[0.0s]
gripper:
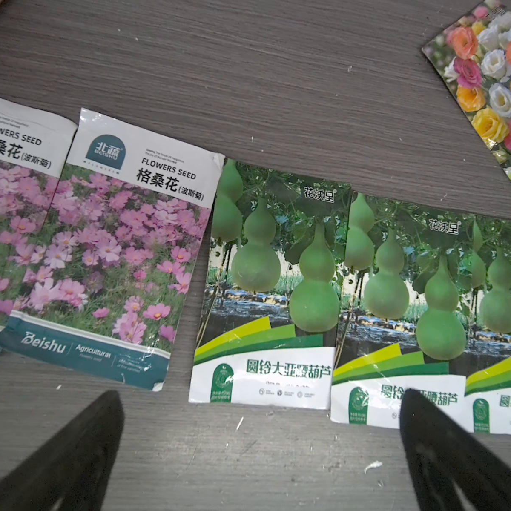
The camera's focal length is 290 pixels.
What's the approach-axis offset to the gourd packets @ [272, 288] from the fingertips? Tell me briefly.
0.12 meters forward.
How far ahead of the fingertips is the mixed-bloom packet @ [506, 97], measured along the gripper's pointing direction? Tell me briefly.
About 0.24 meters.
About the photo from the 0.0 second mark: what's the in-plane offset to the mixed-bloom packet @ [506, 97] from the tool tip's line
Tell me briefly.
Approximately 0.24 meters right and 0.08 meters up.
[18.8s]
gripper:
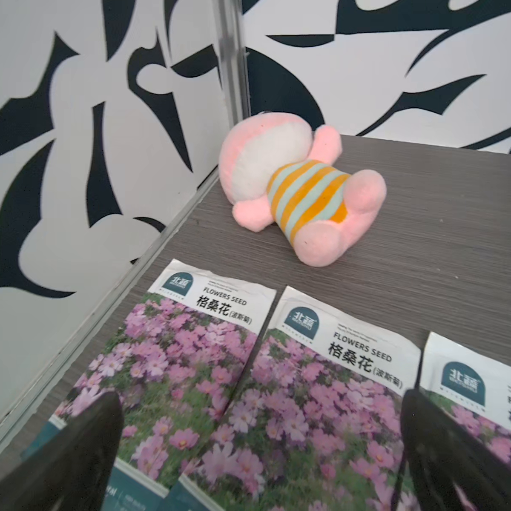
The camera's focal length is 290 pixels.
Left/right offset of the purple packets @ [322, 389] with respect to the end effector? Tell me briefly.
It comes to 0.05 meters right.
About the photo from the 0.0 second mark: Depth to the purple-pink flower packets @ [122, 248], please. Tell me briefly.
I'd say 0.21 meters.
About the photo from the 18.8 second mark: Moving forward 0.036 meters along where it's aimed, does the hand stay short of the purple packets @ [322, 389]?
Yes
